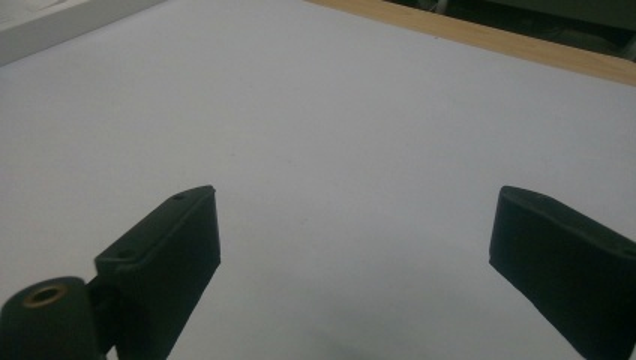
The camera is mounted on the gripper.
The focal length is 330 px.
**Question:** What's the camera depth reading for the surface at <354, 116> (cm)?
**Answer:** 24.3 centimetres

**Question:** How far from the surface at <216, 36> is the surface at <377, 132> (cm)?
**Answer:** 19.1 centimetres

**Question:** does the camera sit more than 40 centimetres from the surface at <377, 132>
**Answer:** no

